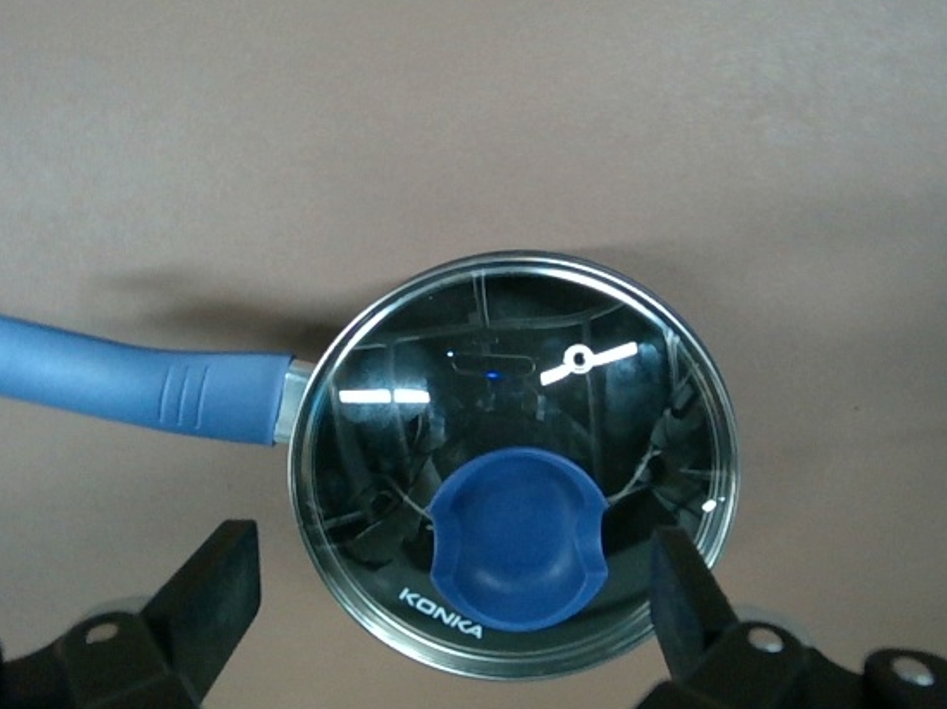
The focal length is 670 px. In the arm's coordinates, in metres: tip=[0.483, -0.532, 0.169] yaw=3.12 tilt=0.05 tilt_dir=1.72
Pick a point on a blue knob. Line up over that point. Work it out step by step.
Blue knob: at (517, 515)
Spot straight below the gripper: (463, 494)
Error right in the picture: about 0.017 m
Error up in the picture: about -0.008 m
Picture right, in the arm's axes = (cos(yaw), sin(yaw)) = (cos(3.12), sin(3.12)) = (-1.000, 0.022)
Picture up, in the arm's axes = (-sin(yaw), cos(yaw)) = (-0.022, -1.000)
Move = error right * picture right + error up * picture up = 0.017 * (-1.000, 0.022) + (-0.008) * (-0.022, -1.000) = (-0.017, 0.008) m
Goal = tip + move = (0.483, -0.532) + (-0.017, 0.008) = (0.466, -0.524) m
Distance to move = sqrt((-0.017)^2 + 0.008^2) = 0.019 m
Lined up before moving (within 0.02 m)? 0.019 < 0.02, so yes
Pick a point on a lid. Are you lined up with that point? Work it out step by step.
Lid: at (501, 351)
Spot straight below the gripper: (463, 494)
Error right in the picture: about 0.013 m
Error up in the picture: about 0.033 m
Picture right, in the arm's axes = (cos(yaw), sin(yaw)) = (cos(3.12), sin(3.12)) = (-1.000, 0.022)
Picture up, in the arm's axes = (-sin(yaw), cos(yaw)) = (-0.022, -1.000)
Move = error right * picture right + error up * picture up = 0.013 * (-1.000, 0.022) + 0.033 * (-0.022, -1.000) = (-0.014, -0.033) m
Goal = tip + move = (0.483, -0.532) + (-0.014, -0.033) = (0.469, -0.565) m
Distance to move = sqrt((-0.014)^2 + (-0.033)^2) = 0.036 m
Lined up (within 0.02 m)? 0.036 >= 0.02, so no
